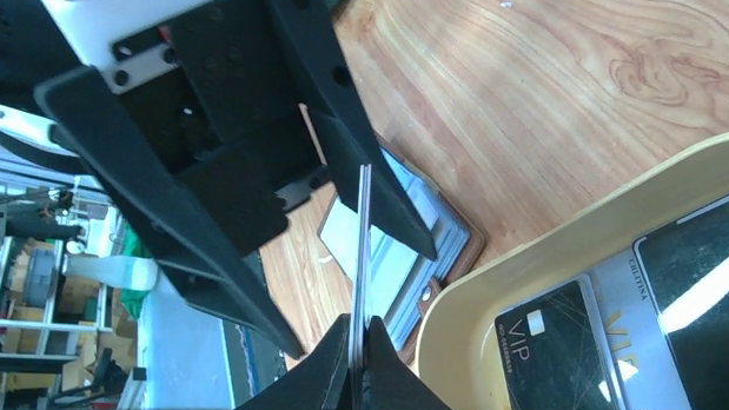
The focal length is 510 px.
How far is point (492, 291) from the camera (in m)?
0.251
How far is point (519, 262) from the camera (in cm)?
22.4
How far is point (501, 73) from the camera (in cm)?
30.5
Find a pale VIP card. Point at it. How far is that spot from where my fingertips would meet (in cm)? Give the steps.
Where the fingertips would meet: pixel (360, 330), depth ≈ 14.9 cm
Pale VIP card: pixel (657, 401), depth ≈ 19.3 cm
Forward = object depth - fingertip depth = 19.3 - 14.9 = 4.4 cm
Right of the fingertips ≈ 11.2 cm
Down from the fingertips ≈ 3.3 cm
Total distance = √(forward² + right² + down²) = √(4.4² + 11.2² + 3.3²) = 12.5 cm
